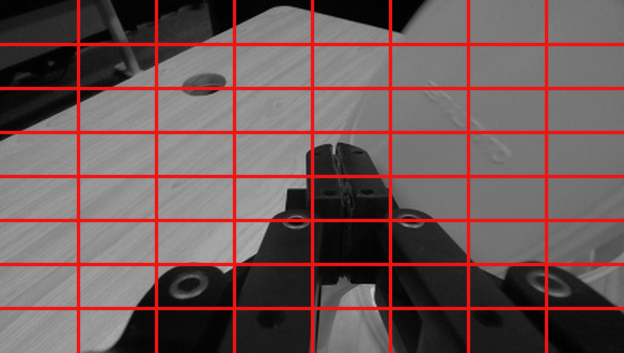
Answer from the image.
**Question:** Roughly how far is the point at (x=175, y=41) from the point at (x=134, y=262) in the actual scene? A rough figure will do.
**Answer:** Around 73 in.

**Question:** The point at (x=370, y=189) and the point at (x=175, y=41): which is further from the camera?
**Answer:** It's the point at (x=175, y=41).

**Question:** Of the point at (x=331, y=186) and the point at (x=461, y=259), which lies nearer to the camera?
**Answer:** Closer: the point at (x=461, y=259)

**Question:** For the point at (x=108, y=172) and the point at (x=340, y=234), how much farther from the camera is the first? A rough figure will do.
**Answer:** Around 7 in deeper.

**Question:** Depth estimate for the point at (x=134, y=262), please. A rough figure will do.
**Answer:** I'd say 8 in.

